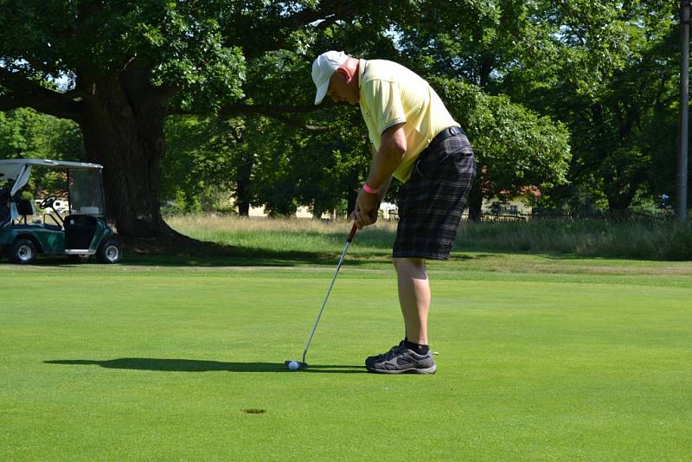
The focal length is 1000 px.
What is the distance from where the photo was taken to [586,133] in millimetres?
49094

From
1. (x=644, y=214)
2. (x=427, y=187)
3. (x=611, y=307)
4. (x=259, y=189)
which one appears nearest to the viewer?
(x=427, y=187)

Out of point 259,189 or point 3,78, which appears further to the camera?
point 259,189

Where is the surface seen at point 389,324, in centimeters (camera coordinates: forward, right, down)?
(845, 37, 78)

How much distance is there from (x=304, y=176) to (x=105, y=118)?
34.6 m

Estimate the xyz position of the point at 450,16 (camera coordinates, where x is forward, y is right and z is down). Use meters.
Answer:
(25.05, 2.60, -5.37)

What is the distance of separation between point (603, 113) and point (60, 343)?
46419mm

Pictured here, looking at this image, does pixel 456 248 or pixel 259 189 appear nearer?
pixel 456 248

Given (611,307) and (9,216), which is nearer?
(611,307)

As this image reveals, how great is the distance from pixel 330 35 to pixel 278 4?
2.37 meters

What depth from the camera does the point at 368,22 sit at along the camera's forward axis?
88.3ft

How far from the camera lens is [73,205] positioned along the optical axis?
23.2 meters

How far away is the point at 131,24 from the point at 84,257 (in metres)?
6.10

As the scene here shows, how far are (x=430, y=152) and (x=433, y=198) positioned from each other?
0.89 feet

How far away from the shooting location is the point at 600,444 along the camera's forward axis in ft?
12.1

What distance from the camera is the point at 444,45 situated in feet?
148

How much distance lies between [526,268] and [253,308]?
1527cm

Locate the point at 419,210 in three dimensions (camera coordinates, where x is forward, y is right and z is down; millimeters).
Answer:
(5742, 424, -116)

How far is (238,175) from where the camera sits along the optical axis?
6488 cm

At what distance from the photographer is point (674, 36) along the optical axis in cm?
4197

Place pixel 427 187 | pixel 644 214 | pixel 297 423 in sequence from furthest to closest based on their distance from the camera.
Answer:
pixel 644 214
pixel 427 187
pixel 297 423

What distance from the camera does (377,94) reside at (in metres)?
5.53

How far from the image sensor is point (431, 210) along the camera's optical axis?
572 centimetres
